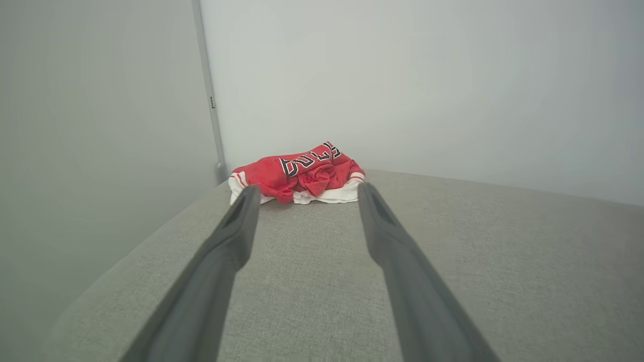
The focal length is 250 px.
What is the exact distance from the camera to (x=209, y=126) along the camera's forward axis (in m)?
0.80

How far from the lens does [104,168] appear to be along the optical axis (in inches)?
19.77

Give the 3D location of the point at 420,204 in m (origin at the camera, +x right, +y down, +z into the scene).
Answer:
(0.164, 0.051, 0.402)

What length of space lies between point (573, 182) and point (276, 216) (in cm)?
77.4

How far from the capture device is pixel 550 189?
0.64 metres

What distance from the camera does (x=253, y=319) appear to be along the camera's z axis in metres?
0.24

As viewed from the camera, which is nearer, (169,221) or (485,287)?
(485,287)

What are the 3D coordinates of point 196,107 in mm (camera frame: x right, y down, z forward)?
(-374, -201, 735)

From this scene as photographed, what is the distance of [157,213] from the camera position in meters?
0.65

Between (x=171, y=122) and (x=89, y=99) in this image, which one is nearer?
(x=89, y=99)

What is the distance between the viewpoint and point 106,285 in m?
0.28

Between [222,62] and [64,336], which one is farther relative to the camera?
[222,62]

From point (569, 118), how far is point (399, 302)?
79.0 centimetres

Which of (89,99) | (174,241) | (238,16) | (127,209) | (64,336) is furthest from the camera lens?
(238,16)

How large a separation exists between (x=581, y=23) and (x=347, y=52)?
524mm

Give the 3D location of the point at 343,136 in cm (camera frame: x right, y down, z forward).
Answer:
(6.9, -11.4, 74.1)

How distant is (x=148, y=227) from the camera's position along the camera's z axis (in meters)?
0.62

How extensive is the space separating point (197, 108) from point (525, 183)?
0.96 metres

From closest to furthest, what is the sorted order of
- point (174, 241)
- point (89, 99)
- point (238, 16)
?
point (174, 241)
point (89, 99)
point (238, 16)

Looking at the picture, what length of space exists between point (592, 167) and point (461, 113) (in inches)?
14.25

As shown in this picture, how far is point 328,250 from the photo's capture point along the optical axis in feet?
1.01

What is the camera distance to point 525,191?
460mm

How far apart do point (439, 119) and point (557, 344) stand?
548 mm
